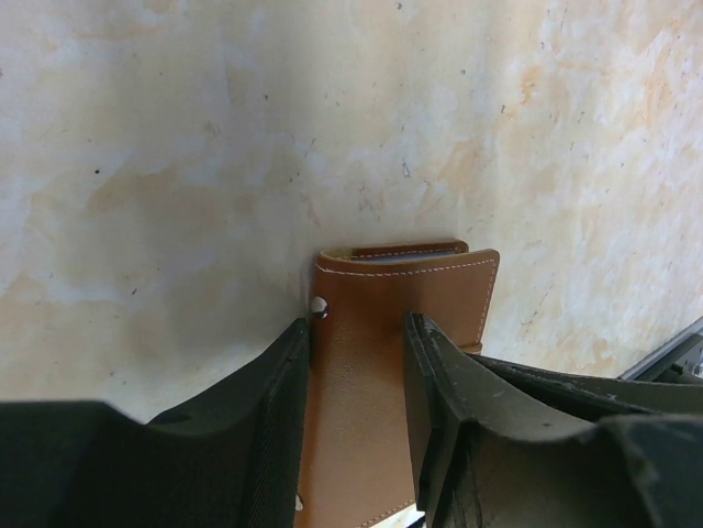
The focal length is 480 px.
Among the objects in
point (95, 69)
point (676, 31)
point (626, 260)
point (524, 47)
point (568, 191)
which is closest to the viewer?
point (95, 69)

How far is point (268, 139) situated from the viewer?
4.98 inches

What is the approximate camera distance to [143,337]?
4.78 inches

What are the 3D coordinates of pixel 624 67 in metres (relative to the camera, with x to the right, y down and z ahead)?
(0.136, -0.098, 0.231)

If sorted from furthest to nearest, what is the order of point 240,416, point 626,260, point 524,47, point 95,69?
point 626,260, point 524,47, point 95,69, point 240,416

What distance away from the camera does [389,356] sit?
0.525 ft

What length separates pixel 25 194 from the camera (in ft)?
0.32

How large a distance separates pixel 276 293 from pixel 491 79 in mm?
111

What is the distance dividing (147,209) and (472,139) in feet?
0.39

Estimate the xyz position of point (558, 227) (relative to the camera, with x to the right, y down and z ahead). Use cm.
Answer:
(10.5, -1.9, 23.7)

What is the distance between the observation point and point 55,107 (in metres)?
0.10

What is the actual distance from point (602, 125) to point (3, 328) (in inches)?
10.04

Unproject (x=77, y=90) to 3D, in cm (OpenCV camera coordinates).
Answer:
(-5.6, -3.5, 9.7)

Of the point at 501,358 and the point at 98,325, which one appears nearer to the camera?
the point at 98,325

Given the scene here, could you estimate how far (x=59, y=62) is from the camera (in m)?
0.09

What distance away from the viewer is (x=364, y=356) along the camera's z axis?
0.15 meters

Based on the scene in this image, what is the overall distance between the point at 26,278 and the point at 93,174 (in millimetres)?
26

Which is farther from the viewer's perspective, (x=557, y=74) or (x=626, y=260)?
(x=626, y=260)

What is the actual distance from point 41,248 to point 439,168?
0.406 feet

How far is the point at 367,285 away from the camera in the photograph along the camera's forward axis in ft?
0.48

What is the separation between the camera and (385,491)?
0.18 m

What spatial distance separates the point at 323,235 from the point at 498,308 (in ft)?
0.37
